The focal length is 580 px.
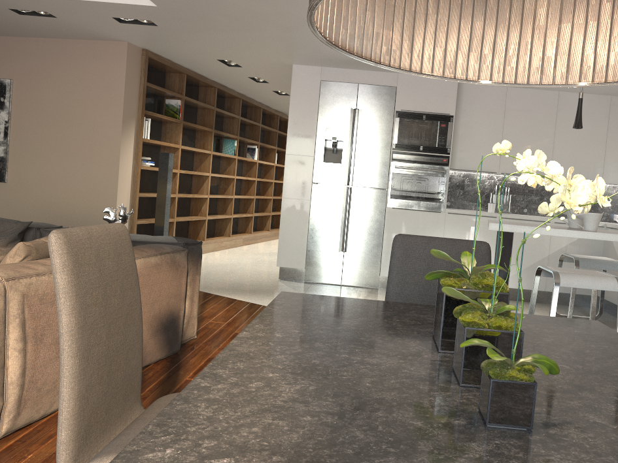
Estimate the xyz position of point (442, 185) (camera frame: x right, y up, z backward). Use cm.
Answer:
(154, 53, -651)

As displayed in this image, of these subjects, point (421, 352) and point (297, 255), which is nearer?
point (421, 352)

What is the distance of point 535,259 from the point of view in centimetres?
642

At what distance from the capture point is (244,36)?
557 cm

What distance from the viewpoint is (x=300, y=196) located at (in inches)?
264

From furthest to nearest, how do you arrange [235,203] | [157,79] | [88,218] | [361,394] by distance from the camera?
[235,203], [157,79], [88,218], [361,394]

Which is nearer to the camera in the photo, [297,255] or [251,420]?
[251,420]

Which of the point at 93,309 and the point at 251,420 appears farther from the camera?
the point at 93,309

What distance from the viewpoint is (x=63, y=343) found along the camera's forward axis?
4.38ft

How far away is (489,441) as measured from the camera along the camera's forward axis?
835mm

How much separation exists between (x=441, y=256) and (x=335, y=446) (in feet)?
2.14

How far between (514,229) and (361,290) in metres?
3.47

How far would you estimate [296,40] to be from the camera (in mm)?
5499

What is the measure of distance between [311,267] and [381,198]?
1.14m

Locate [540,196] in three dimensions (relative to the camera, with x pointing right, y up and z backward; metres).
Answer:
(2.88, 0.44, -6.93)

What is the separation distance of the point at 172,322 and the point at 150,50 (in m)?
4.26

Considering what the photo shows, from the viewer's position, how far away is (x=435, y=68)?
1341 mm

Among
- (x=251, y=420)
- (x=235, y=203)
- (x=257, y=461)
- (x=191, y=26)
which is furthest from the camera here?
(x=235, y=203)

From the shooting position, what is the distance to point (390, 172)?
6561 millimetres

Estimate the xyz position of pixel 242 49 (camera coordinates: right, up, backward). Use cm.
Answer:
(-70, 193, -617)

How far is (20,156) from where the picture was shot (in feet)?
22.4

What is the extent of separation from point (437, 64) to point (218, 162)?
8.33 meters

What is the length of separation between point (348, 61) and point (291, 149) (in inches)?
47.5
